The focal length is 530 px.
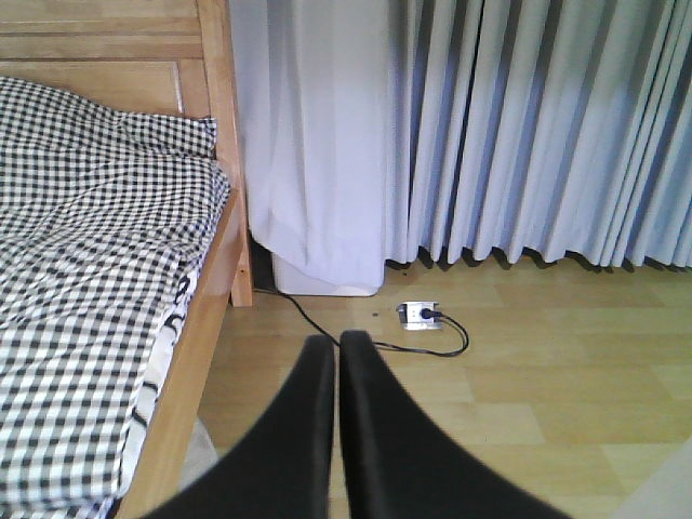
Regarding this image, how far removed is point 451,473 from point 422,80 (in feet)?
5.10

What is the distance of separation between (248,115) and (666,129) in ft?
4.02

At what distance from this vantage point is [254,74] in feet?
4.66

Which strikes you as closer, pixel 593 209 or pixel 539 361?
pixel 539 361

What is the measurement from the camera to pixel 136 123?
130.7 cm

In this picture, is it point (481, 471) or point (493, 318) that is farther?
point (493, 318)

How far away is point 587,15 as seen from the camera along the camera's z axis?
1462 millimetres

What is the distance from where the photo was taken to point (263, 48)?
1400mm

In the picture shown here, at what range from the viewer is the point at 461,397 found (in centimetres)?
134.2

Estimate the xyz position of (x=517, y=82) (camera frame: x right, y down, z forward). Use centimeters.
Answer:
(51.3, -43.7, 152.1)

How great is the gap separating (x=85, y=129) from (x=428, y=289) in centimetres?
109.0

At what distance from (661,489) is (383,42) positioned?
119.3 cm

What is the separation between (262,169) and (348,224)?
0.965 feet

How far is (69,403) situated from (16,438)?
0.193 ft

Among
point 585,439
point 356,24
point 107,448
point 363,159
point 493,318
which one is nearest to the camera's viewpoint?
point 107,448

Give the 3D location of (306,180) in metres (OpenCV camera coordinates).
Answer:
(-0.078, -0.158, 1.465)

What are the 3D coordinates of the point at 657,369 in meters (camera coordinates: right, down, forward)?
(0.852, 0.347, 1.433)

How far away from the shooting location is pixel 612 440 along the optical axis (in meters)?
1.23

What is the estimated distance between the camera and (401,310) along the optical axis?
5.358 feet

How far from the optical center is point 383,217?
5.167 ft

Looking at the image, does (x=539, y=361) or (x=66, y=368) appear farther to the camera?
(x=539, y=361)

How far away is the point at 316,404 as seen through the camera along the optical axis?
0.09 meters

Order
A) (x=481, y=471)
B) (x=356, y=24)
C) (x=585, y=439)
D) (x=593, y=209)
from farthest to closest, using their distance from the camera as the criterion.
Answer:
(x=593, y=209) > (x=356, y=24) > (x=585, y=439) > (x=481, y=471)
